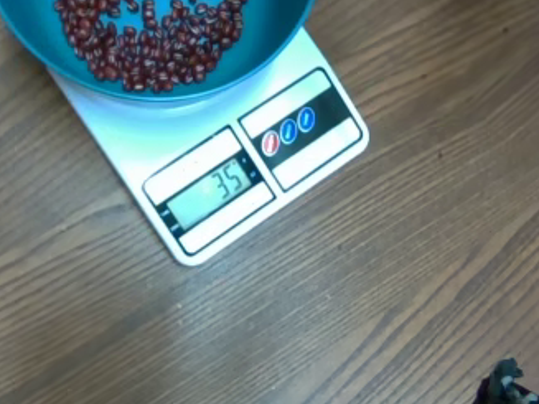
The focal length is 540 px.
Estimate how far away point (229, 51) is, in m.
0.318
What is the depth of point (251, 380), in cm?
34.1
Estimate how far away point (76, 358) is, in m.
0.329
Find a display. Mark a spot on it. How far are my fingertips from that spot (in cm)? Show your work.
Where the fingertips would meet: pixel (222, 403), depth: about 9.5 cm
Display: pixel (223, 185), depth: about 33.5 cm
Forward = object depth - fingertip depth = 33.5 - 9.5 = 24.0 cm
Right of the fingertips: about -0.2 cm
Down from the fingertips: about -5.1 cm
Straight-line distance = sqrt(forward^2 + right^2 + down^2) = sqrt(24.0^2 + (-0.2)^2 + (-5.1)^2) = 24.5 cm
